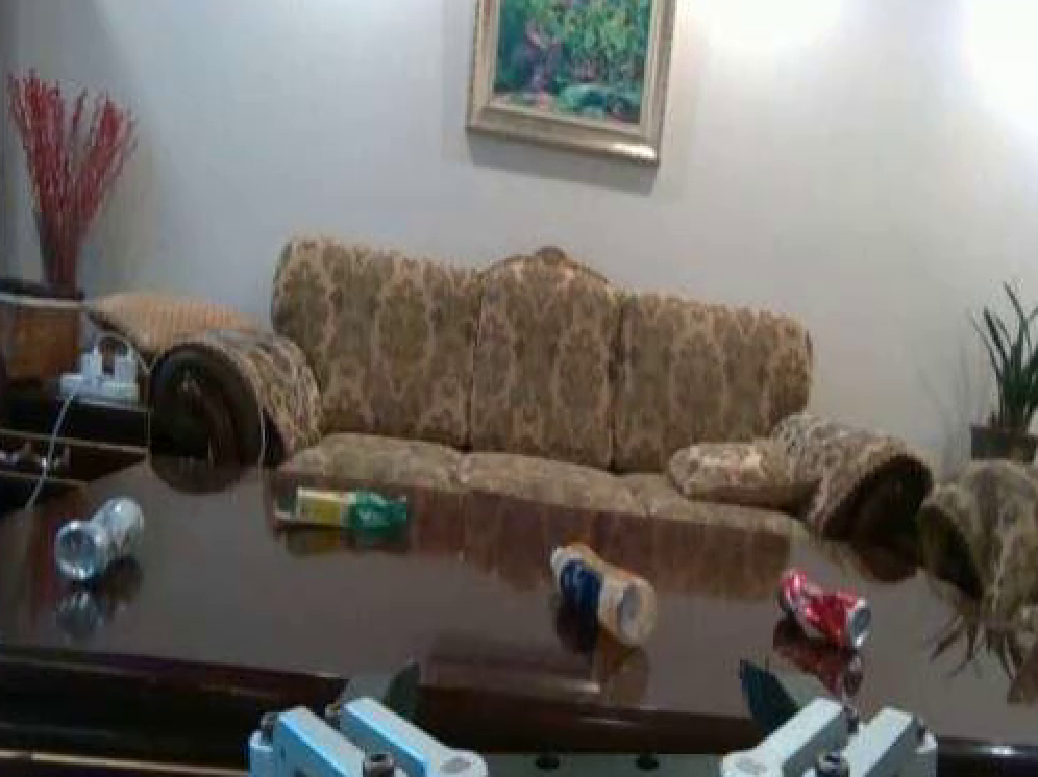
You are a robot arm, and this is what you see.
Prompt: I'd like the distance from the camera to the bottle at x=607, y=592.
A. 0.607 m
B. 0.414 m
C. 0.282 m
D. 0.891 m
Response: D

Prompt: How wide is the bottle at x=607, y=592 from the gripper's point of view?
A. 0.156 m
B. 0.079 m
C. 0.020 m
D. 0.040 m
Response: B

